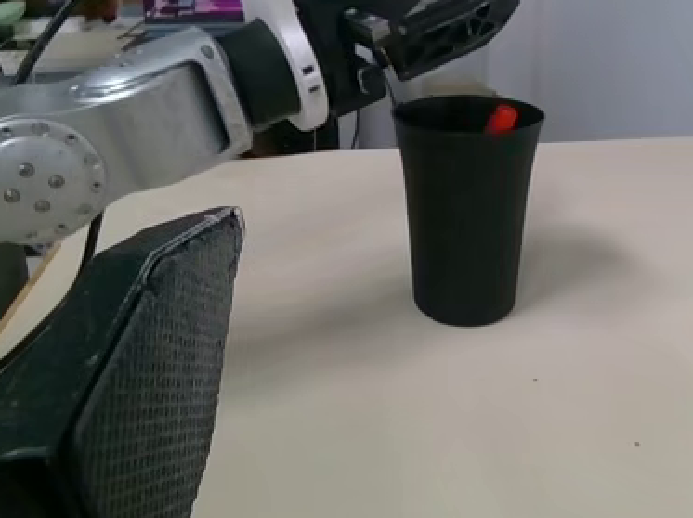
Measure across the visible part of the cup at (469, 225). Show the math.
Actual size ≈ 13.1 cm
Edges: (469, 97), (469, 325)
Apparent size = 325 − 97 = 228 px
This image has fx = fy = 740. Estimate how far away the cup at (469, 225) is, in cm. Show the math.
Depth = focal length × actual size ÷ apparent size = 740 × 13.1 ÷ 228 = 42.5 cm
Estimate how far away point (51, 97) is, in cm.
28.4
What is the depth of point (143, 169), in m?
0.297
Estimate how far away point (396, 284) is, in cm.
44.5
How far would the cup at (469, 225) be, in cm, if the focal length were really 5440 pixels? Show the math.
Depth = focal length × actual size ÷ apparent size = 5440 × 13.1 ÷ 228 = 312.6 cm
